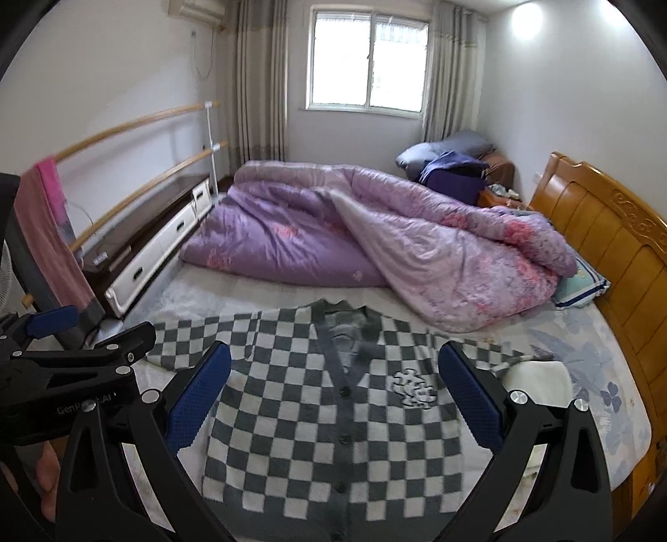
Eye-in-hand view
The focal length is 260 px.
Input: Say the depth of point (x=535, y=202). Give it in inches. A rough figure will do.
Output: Around 56 inches.
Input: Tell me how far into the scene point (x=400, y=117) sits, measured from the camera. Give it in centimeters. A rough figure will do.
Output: Around 272 centimeters.
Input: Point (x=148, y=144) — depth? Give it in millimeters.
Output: Around 1634 millimeters.
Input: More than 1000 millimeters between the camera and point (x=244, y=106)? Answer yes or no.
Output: Yes.
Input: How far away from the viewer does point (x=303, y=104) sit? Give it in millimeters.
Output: Around 2723 millimeters.
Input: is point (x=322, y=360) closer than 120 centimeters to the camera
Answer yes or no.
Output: Yes.
